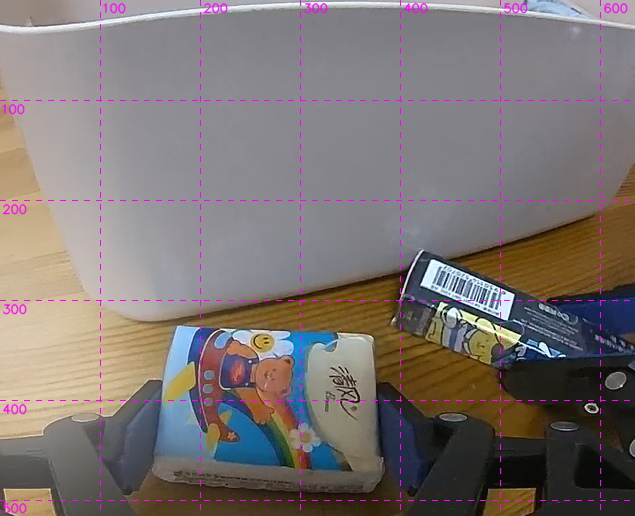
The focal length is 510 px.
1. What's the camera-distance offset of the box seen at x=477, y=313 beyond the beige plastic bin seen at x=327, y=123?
Around 40 mm, I think.
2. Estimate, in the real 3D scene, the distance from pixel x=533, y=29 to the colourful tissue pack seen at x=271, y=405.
127 mm or so.
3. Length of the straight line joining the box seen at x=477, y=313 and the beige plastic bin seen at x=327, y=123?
It's about 84 mm.
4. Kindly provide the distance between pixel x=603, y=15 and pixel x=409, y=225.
approx 198 mm
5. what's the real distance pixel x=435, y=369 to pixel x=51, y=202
About 142 mm.
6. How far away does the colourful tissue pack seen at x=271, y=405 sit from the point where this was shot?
About 132 mm from the camera.
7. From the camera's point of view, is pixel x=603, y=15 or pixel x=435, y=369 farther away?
Pixel x=603, y=15.
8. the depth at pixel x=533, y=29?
Estimated at 125 mm.
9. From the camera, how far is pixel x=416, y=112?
The depth is 136 mm.
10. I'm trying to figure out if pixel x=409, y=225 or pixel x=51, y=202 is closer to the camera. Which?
Pixel x=51, y=202 sits closer.
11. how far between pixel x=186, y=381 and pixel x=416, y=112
Around 97 mm, point to point.
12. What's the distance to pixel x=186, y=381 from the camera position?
134 mm.
